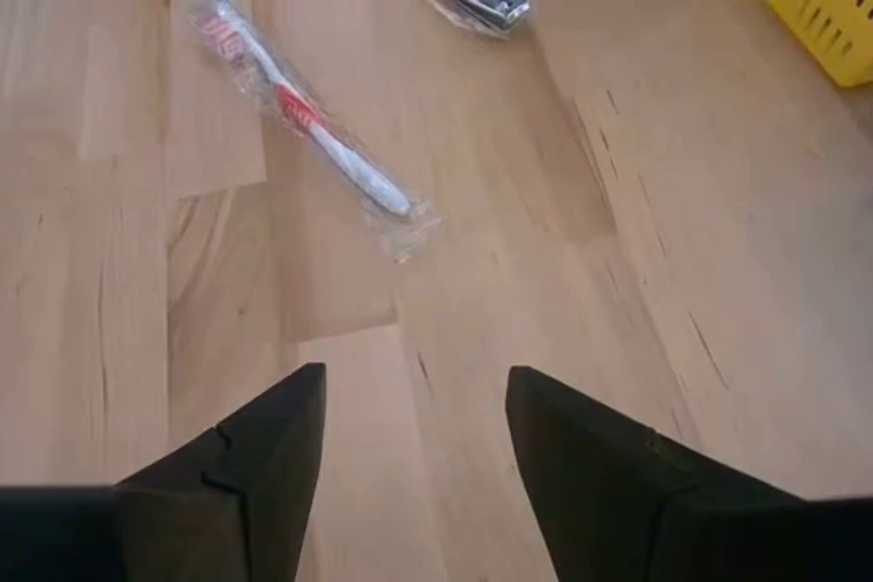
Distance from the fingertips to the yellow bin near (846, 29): two hundred thirty-eight millimetres.
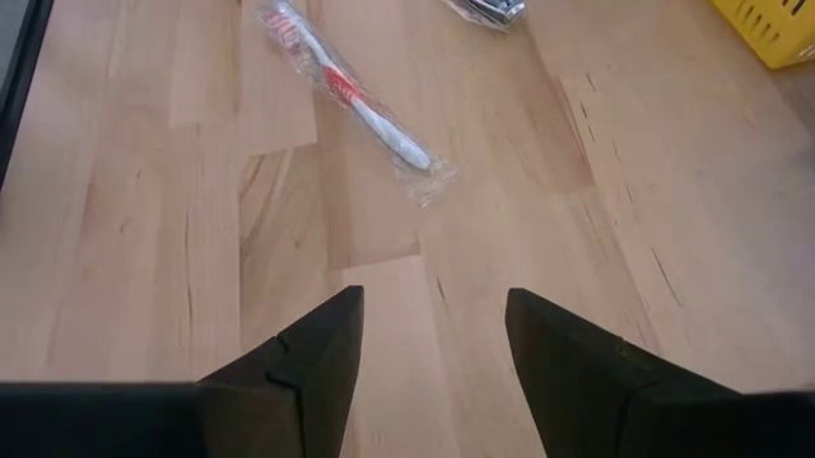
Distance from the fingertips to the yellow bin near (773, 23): two hundred thirty-nine millimetres.
